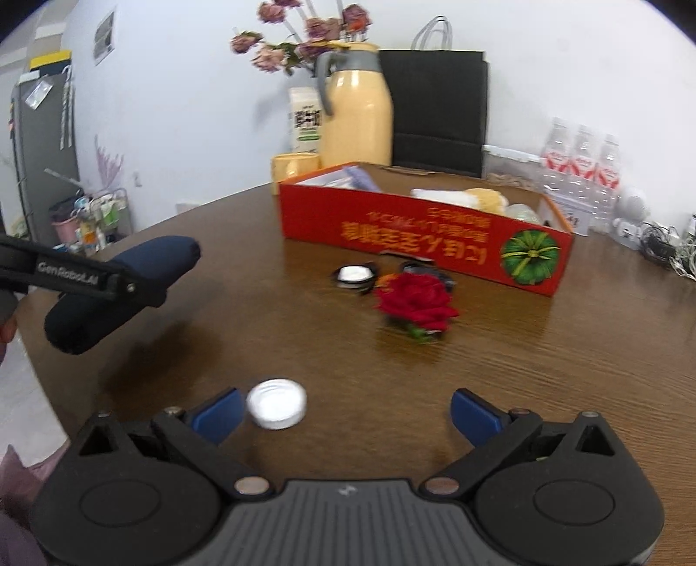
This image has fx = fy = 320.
Guess how far the spot at pixel (389, 222) is from the lens. Answer: About 0.325 m.
How far from the camera would you say the spot at pixel (603, 368) is? Answer: About 0.198 m.
What's the depth to the spot at pixel (510, 488)? Answer: About 0.051 m.
In this image, which is closer: the red box seen at (418, 235) or the spot at pixel (397, 335)? Answer: The spot at pixel (397, 335).
Is the distance from the camera to the spot at pixel (515, 133) smaller than the distance from the camera to the spot at pixel (567, 409)? (yes/no) Answer: No.
What is the depth value of the yellow jug seen at (357, 116)? Answer: About 0.508 m.
Give me the depth of the spot at pixel (88, 212). Answer: About 1.316 m.
how far apart the red box seen at (418, 235) and the spot at pixel (88, 212) Answer: About 1.898 m.
